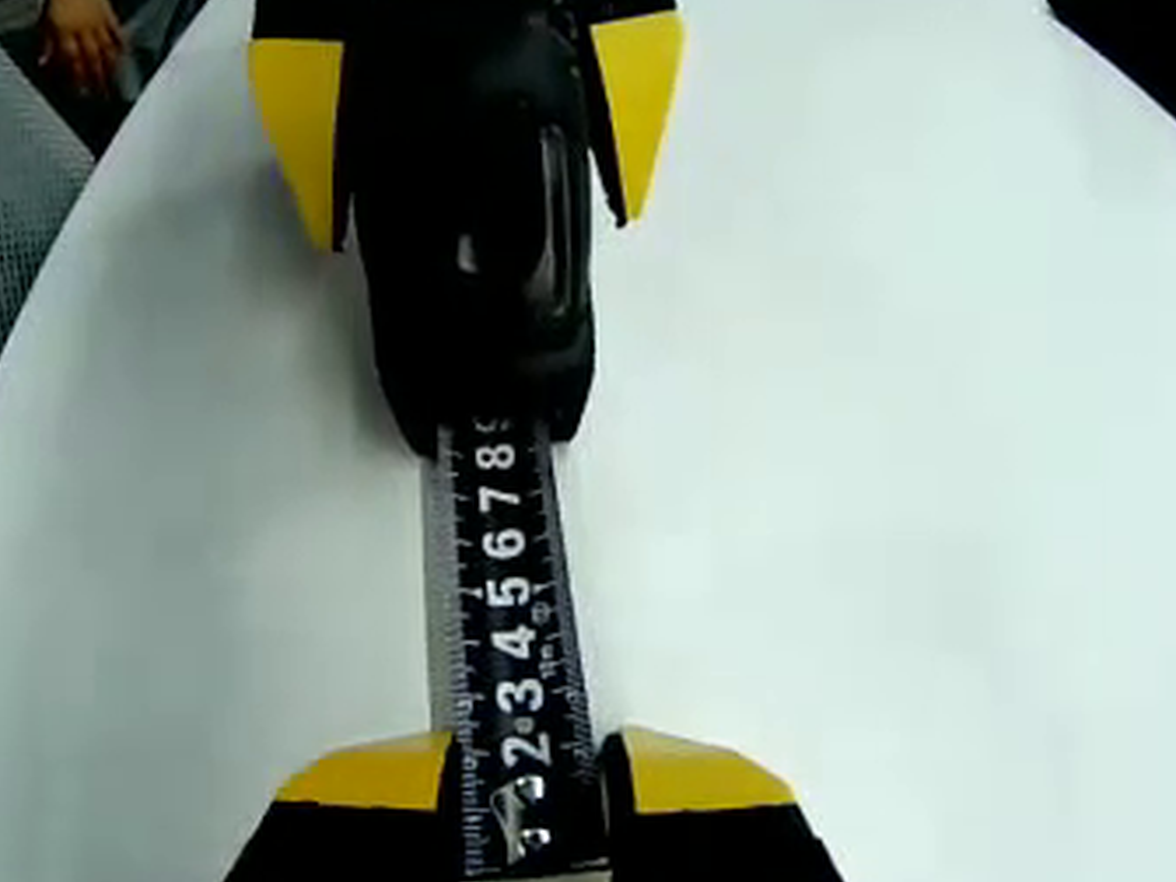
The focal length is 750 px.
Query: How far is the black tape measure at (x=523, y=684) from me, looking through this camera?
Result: 12.1 centimetres
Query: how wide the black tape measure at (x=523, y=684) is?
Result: 2.1 centimetres
